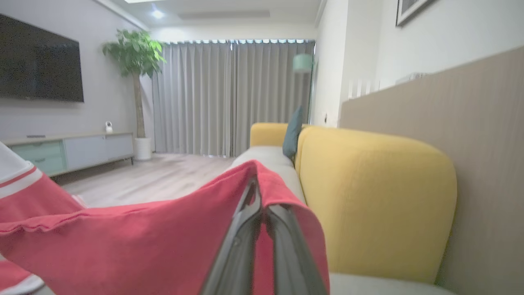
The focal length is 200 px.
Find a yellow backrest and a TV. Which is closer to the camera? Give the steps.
Yellow backrest: pixel (376, 196), depth ≈ 50.3 cm
TV: pixel (39, 57), depth ≈ 188.2 cm
Comparison: 50.3 < 188.2
Answer: yellow backrest
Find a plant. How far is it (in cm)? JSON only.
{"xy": [133, 53], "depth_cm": 285.7}
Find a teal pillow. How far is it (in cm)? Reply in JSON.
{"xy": [292, 131], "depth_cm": 185.1}
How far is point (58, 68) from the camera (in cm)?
208.4
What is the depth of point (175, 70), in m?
3.760
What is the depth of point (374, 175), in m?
0.501
